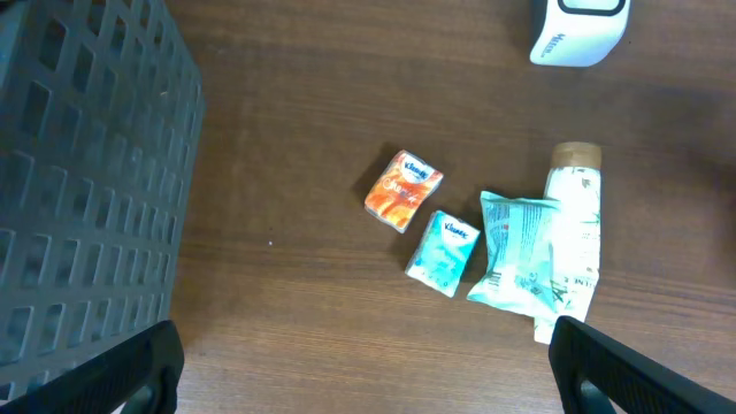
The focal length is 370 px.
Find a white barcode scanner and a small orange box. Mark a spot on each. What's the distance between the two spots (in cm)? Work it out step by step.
White barcode scanner: pixel (579, 27), depth ≈ 40.2 cm
Small orange box: pixel (407, 183), depth ≈ 39.6 cm
Offset across the image ≈ 25.4 cm
Depth offset = 40.2 − 39.6 = 0.6 cm
Distance = √(offset across the image² + depth offset²) = √(25.4² + 0.6²) = 25.4 cm
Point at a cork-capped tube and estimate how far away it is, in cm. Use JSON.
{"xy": [573, 154], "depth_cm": 38.9}
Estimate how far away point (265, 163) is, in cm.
42.2
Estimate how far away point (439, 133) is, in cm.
43.6
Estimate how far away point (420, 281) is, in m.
0.374
